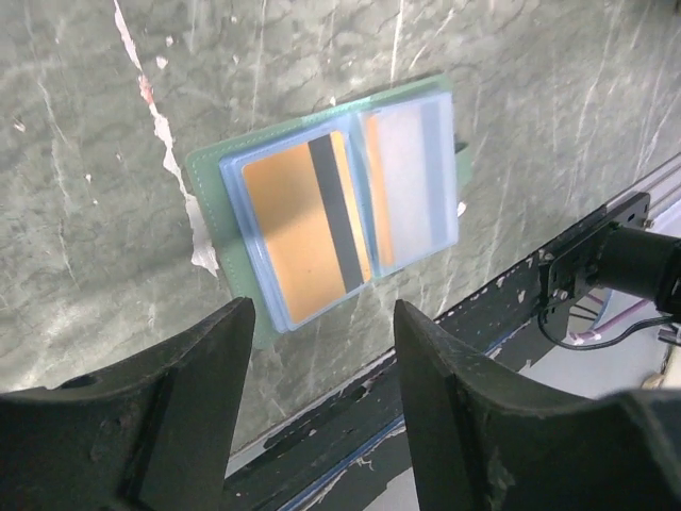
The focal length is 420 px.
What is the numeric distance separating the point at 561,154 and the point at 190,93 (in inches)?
11.92

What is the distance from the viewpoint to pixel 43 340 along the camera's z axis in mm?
162

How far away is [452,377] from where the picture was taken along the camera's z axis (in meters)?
0.090

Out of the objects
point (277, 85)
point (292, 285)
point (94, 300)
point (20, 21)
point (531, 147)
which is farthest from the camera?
point (531, 147)

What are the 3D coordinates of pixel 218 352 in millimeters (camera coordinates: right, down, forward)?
(-33, 26, 113)

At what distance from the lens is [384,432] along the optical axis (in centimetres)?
29.7

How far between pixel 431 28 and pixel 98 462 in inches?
9.81

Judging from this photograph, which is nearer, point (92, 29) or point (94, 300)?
point (92, 29)

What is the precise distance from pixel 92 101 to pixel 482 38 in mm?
222

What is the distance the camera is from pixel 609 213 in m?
0.423

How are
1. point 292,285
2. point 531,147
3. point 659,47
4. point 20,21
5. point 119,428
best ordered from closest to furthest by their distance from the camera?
point 119,428 < point 20,21 < point 292,285 < point 531,147 < point 659,47

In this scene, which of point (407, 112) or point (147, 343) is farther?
point (407, 112)

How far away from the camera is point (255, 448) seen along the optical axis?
0.779 feet

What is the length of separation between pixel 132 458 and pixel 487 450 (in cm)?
5.8

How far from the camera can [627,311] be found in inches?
20.51

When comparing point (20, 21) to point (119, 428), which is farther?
point (20, 21)

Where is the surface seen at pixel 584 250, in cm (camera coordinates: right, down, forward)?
(23.3, -0.7, 39.3)

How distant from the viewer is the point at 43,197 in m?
0.150

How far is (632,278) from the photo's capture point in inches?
14.93

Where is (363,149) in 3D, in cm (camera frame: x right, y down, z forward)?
(1.2, -5.5, 21.1)

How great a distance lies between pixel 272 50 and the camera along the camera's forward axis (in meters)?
0.184

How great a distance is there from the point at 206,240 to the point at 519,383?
0.147m

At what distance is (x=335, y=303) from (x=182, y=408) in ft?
0.476
